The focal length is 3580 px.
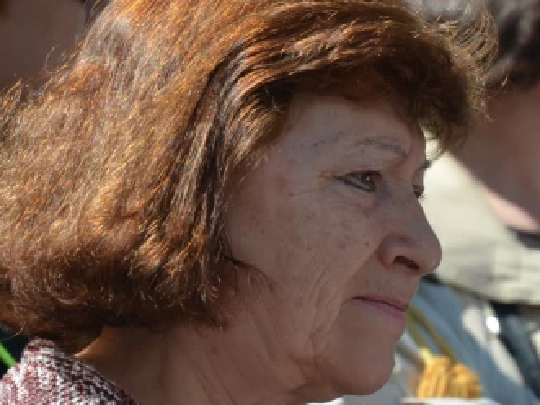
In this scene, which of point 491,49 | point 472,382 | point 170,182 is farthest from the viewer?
point 472,382

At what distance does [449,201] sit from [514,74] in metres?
0.36

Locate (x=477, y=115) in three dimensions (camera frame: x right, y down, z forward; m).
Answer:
(0.26, -0.11, 4.52)

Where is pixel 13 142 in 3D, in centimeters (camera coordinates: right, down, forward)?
(-30, -7, 417)

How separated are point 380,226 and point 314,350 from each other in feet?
0.53

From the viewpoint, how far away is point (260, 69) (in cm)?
386

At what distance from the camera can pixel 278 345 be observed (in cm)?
399

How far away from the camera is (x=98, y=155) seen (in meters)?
3.89

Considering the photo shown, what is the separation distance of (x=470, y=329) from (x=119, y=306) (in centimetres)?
280

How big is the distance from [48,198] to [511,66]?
136 inches

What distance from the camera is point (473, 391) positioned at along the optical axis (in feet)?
19.3

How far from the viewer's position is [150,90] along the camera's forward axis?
3.88 m

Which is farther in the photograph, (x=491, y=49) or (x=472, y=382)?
(x=472, y=382)

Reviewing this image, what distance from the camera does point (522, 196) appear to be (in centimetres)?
742

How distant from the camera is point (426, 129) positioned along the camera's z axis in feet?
14.3

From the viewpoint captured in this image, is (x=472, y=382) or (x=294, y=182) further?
(x=472, y=382)

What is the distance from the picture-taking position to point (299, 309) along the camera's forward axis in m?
3.96

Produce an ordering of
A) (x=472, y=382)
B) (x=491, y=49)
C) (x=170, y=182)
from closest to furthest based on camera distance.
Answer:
1. (x=170, y=182)
2. (x=491, y=49)
3. (x=472, y=382)

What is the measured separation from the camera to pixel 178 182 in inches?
150

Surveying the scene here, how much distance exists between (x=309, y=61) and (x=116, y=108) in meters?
0.22

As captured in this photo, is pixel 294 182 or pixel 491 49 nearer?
pixel 294 182

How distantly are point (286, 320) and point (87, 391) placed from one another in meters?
0.29

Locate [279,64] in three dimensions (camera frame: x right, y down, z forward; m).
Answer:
(0.01, -0.15, 3.87)
